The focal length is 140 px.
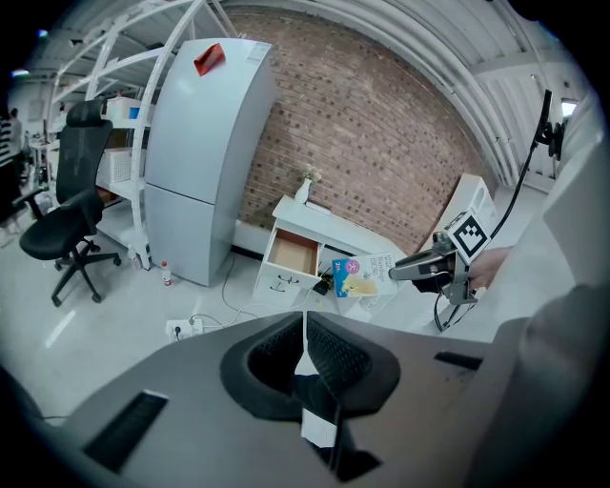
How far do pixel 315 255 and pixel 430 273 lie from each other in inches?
29.70

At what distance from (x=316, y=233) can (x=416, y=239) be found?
5.757 ft

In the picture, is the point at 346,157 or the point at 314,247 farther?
the point at 346,157

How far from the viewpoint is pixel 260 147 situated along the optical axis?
1.14 m

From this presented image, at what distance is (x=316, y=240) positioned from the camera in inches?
36.17

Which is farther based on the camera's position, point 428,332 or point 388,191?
point 428,332

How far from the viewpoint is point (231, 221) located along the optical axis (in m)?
1.19

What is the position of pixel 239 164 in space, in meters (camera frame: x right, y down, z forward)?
(-0.454, -0.527, 0.867)

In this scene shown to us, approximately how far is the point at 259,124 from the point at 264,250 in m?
1.23

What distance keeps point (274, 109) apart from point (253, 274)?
1580 millimetres

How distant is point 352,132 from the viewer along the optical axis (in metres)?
1.13

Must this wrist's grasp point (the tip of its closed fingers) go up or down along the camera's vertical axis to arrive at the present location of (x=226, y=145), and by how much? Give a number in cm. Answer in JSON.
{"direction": "up", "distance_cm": 52.4}

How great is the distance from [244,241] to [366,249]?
1.25 m

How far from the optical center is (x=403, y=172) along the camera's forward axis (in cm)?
132.8

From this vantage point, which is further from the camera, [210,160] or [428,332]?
[428,332]

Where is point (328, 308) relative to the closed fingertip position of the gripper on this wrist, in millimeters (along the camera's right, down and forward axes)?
(223, 646, 1305)

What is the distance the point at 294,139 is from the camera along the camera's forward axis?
1134 millimetres

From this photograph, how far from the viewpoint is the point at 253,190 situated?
4.315 ft

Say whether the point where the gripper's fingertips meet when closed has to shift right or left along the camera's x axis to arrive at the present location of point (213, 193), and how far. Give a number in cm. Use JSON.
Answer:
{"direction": "left", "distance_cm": 51.4}

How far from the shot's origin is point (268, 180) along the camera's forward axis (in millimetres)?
1288

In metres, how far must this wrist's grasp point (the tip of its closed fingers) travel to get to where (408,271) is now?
0.23

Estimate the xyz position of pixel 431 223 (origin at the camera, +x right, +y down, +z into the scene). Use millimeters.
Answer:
(1782, -256, 1673)

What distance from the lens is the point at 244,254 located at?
1.60m

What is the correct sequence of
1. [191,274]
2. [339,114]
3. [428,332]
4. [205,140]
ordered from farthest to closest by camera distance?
1. [428,332]
2. [339,114]
3. [191,274]
4. [205,140]

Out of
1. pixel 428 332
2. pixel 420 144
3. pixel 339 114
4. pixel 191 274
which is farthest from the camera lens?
pixel 428 332

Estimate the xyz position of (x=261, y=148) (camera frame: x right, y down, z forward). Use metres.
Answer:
(-0.404, -0.846, 1.144)

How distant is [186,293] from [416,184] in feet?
8.25
